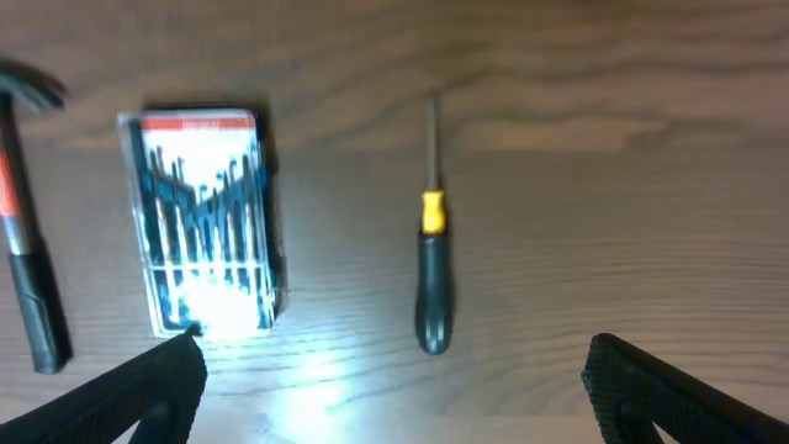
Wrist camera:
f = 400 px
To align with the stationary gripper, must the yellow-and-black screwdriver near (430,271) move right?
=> No
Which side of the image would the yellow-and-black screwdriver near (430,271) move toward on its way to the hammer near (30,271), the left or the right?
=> Left
